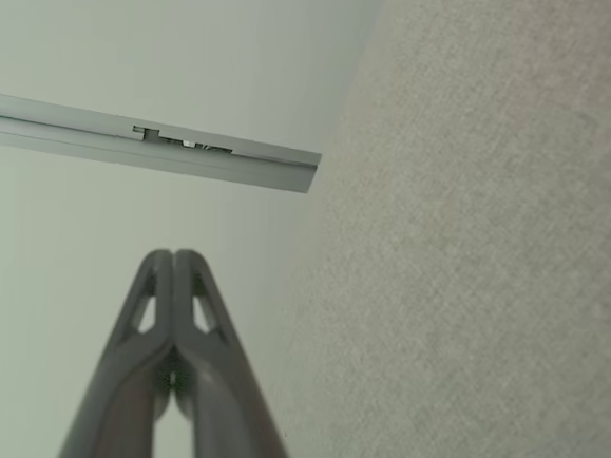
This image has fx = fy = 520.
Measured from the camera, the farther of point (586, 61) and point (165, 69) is point (165, 69).
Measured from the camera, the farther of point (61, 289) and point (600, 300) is point (61, 289).
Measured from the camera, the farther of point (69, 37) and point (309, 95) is point (309, 95).
